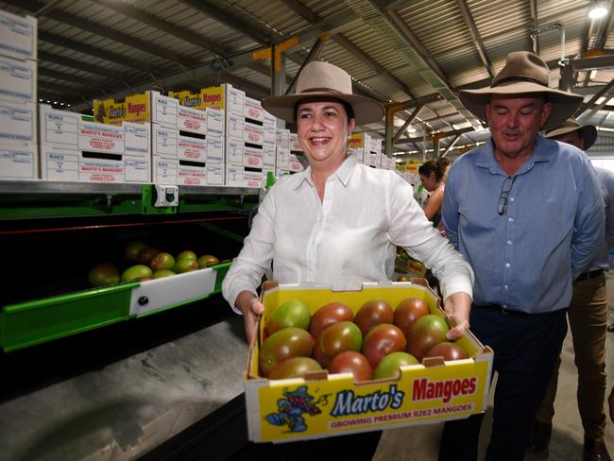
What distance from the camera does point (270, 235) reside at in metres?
1.53

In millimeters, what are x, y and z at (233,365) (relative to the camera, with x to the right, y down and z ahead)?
(-490, 902, 2461)

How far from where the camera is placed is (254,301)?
3.66ft

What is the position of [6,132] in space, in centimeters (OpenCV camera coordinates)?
(-128, -42, 156)

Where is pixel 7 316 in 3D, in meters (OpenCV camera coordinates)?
(-1.14, 0.33, 1.39)

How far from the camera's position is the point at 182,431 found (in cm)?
182

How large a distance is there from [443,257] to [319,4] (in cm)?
416

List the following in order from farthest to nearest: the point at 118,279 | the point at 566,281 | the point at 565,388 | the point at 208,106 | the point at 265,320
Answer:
the point at 565,388
the point at 208,106
the point at 118,279
the point at 566,281
the point at 265,320

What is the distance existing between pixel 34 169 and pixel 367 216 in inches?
59.1

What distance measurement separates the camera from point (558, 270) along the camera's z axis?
1692 millimetres

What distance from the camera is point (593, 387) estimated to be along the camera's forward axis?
2.32 metres

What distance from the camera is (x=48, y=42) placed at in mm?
5895

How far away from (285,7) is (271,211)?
3.92 metres

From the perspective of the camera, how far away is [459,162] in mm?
1893

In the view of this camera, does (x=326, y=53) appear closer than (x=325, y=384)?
No

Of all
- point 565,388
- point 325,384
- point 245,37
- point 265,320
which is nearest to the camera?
point 325,384

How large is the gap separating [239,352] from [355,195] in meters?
1.68

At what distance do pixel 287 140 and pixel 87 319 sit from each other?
2384 millimetres

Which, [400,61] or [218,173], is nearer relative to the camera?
[218,173]

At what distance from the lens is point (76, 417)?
180 cm

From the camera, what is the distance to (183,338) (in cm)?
260

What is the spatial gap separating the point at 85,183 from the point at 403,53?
4.75 meters

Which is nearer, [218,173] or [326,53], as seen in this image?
[218,173]
